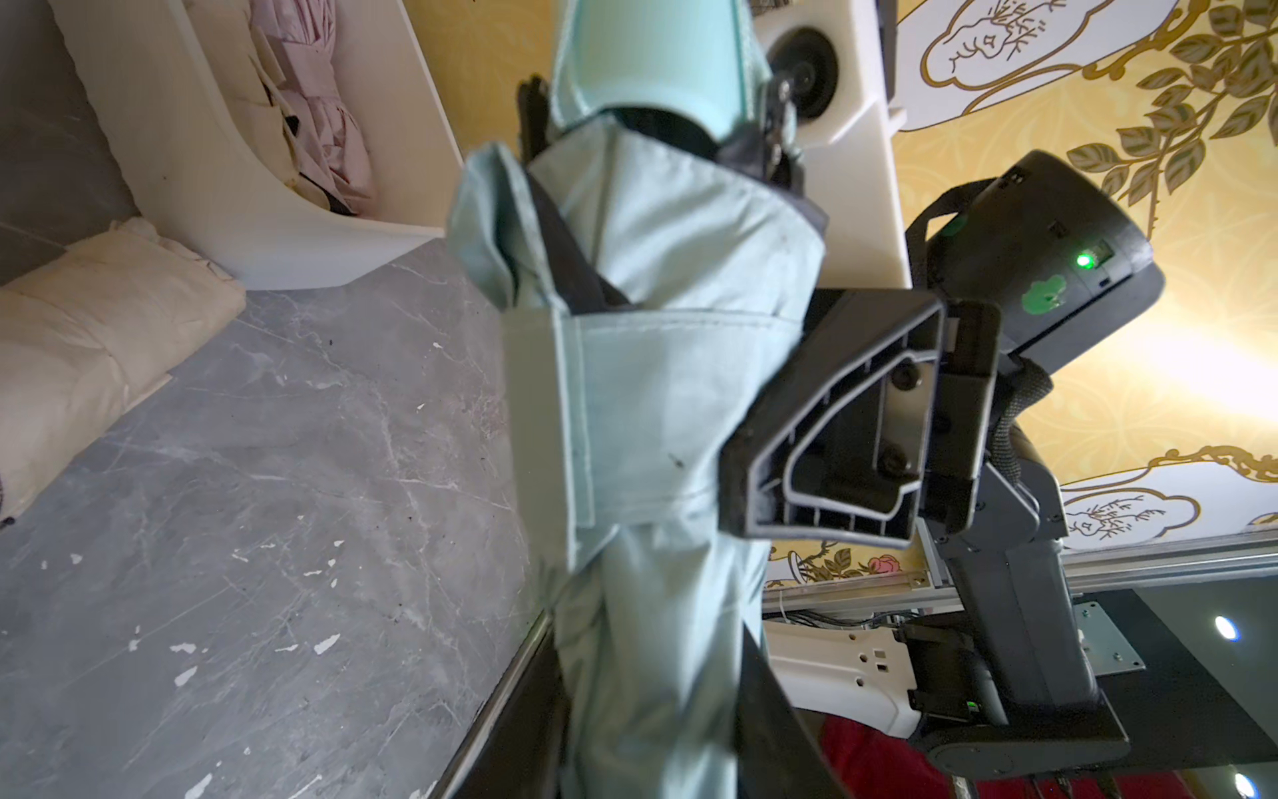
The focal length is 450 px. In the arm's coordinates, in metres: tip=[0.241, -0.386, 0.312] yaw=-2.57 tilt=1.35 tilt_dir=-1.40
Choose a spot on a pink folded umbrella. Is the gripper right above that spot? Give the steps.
Pink folded umbrella: pixel (324, 104)
Spot straight below the gripper: (100, 703)
Offset right in the picture ≈ -0.085 m, after correcting for the viewing angle (in raw pixels, the point is right of the landing spot)
Offset up in the picture ≈ 0.333 m
Picture right, in the arm's axes = (cos(yaw), sin(yaw)) = (cos(-2.57), sin(-2.57)) = (-0.841, -0.541)
Picture up, in the arm's axes = (-sin(yaw), cos(yaw)) = (0.541, -0.841)
Move = offset right × picture right + offset up × picture up = -0.085 × (-0.841, -0.541) + 0.333 × (0.541, -0.841) = (0.252, -0.234) m
New position = tip + move = (0.241, -0.386) + (0.252, -0.234) = (0.493, -0.620) m
Distance to move = √(0.252² + (-0.234)²) = 0.344 m
Lined up (within 0.02 m)? 0.344 ≥ 0.02, so no
